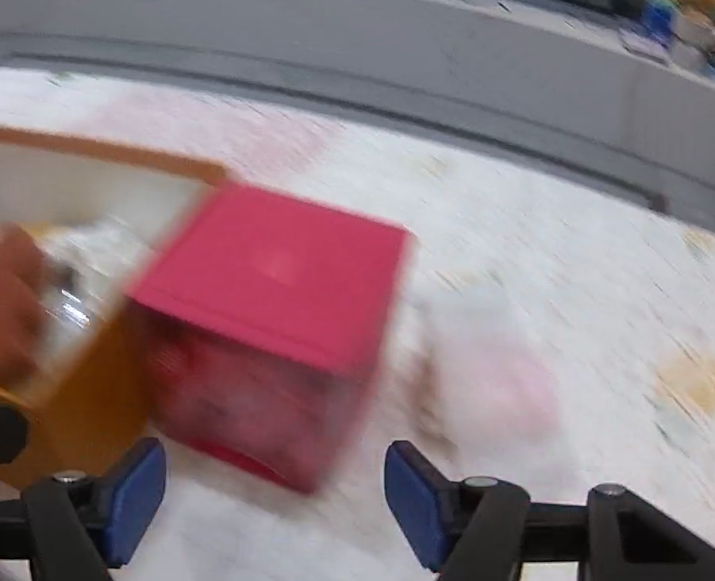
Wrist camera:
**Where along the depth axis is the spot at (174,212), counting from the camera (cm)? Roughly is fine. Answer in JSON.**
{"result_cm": 39}

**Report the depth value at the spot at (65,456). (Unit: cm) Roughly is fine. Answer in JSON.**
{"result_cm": 25}

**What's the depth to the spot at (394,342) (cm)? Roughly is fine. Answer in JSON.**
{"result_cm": 43}

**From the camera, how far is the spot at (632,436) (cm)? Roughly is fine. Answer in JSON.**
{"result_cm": 38}

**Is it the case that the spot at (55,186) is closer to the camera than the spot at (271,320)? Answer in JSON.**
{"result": false}

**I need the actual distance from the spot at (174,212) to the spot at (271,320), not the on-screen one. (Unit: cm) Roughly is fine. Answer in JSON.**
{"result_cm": 16}

